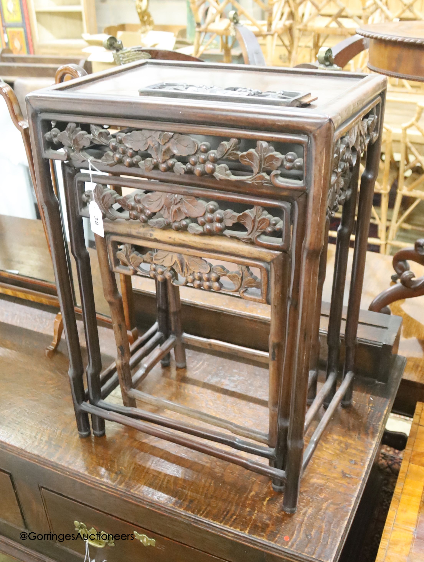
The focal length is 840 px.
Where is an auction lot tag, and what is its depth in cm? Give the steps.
Position in the image: (96, 219)
Endpoints: (91, 201), (101, 237)
Span in pixels = √((101 − 91)² + (237 − 201)²) = 37 px
Actual span ≈ 6.6 cm
Depth = focal length × actual span / span in pixels = 840 × 6.6 / 37 = 149.8 cm
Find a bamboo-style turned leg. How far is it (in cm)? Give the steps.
Position in the image: (290, 341)
Endpoints: (279, 489), (301, 197)
Span in pixels = √((301 − 279)² + (489 − 197)²) = 293 px
Actual span ≈ 50.6 cm
Depth = focal length × actual span / span in pixels = 840 × 50.6 / 293 = 145.1 cm
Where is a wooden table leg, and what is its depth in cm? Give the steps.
Position in the image: (61, 279)
Endpoints: (30, 108), (86, 434)
Span in pixels = √((86 − 30)² + (434 − 108)²) = 331 px
Actual span ≈ 62.6 cm
Depth = focal length × actual span / span in pixels = 840 × 62.6 / 331 = 158.9 cm
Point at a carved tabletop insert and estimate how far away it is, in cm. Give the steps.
Position in the image: (228, 94)
Endpoints: (140, 89), (315, 99)
Span in pixels = √((315 − 140)² + (99 − 89)²) = 175 px
Actual span ≈ 28.8 cm
Depth = focal length × actual span / span in pixels = 840 × 28.8 / 175 = 138.2 cm
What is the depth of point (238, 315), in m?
1.994
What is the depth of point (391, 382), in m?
1.892
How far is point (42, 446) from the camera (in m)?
1.733
